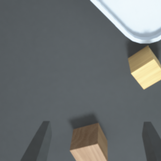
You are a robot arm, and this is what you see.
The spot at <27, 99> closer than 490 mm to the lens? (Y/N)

Y

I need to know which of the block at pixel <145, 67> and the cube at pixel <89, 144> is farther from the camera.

Farther: the cube

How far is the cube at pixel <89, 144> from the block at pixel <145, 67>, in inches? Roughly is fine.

roughly 5 in

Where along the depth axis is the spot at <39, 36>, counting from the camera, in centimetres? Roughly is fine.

Close to 25 cm.

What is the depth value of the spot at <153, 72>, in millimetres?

I'd estimate 215 mm.

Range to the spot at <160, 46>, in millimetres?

I'd say 236 mm.

